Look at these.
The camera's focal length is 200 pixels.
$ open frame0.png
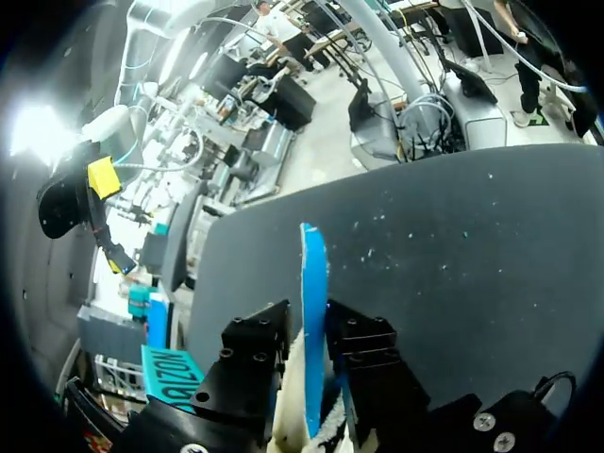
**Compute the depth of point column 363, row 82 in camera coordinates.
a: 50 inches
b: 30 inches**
b

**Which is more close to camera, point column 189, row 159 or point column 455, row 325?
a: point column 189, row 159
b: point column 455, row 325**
b

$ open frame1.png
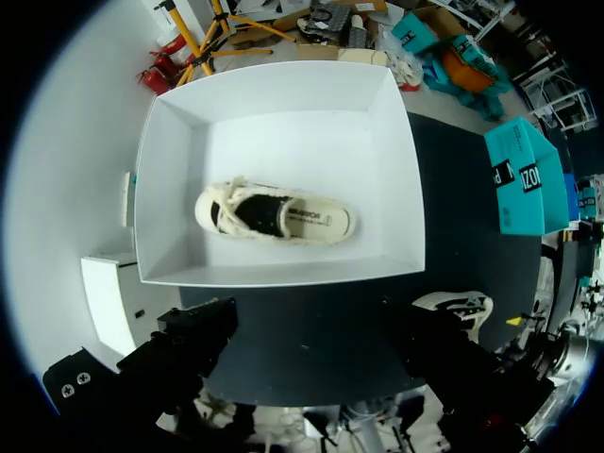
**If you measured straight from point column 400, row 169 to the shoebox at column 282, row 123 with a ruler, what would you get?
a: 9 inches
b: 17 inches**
a

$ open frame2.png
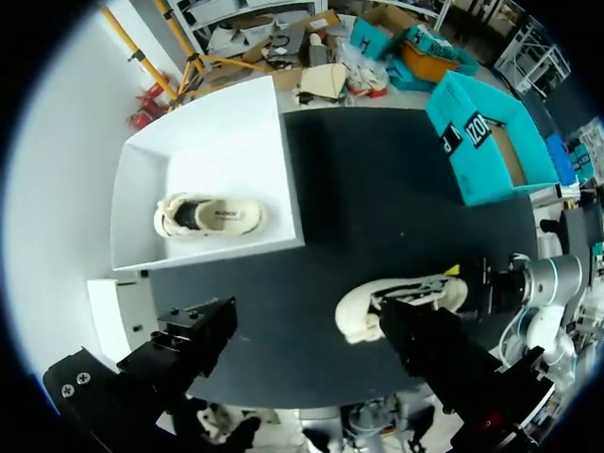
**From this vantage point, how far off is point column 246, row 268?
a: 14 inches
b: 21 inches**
a

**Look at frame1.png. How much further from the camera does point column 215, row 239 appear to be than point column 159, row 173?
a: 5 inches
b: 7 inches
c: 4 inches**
c

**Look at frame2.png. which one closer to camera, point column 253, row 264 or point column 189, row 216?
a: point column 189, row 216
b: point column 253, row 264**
a

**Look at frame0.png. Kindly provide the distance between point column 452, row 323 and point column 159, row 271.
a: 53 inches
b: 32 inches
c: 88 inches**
c

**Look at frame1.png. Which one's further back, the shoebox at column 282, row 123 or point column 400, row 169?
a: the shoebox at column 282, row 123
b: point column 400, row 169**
a

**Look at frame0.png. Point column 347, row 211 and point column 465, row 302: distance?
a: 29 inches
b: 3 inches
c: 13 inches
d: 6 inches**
d

